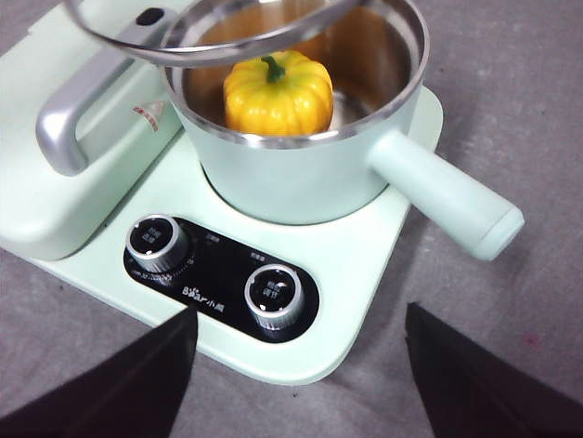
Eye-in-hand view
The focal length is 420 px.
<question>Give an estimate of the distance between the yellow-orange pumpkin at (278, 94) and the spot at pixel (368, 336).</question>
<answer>0.178 m</answer>
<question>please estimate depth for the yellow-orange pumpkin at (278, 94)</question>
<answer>0.281 m</answer>
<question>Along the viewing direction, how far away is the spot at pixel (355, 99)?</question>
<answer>0.326 m</answer>
